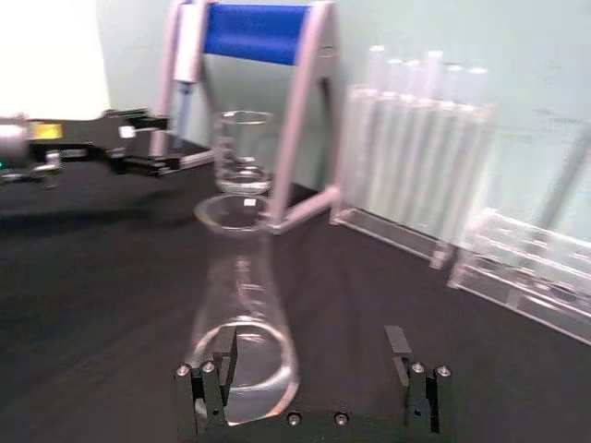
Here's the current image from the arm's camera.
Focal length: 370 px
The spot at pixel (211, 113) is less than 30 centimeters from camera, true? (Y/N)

N

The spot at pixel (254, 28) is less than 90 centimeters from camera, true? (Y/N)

Y

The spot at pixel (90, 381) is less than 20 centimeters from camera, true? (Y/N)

N

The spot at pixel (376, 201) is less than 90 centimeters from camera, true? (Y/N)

Y

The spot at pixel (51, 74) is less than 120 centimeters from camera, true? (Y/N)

Y

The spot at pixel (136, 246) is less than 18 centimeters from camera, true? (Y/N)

N

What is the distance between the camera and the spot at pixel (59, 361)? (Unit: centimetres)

About 28.1 centimeters

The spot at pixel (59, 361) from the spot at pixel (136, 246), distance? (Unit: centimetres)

About 16.4 centimeters

